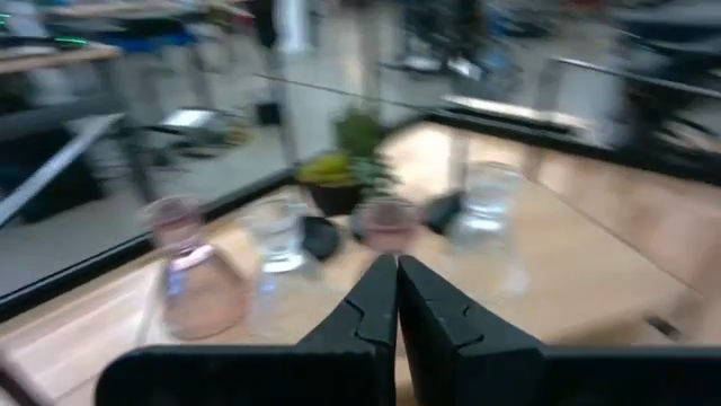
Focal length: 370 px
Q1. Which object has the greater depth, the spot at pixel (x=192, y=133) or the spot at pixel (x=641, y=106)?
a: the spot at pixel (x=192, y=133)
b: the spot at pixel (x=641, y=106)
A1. a

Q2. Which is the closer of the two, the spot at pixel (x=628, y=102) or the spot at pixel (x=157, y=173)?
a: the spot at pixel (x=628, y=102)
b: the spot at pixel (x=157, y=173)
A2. a

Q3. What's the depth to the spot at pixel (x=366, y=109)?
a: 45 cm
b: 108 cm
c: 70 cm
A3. a

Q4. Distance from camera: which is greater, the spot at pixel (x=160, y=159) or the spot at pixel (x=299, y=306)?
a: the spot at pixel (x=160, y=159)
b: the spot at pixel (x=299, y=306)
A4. a

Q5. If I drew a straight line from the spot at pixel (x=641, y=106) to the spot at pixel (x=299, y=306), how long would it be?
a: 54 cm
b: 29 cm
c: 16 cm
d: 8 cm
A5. a

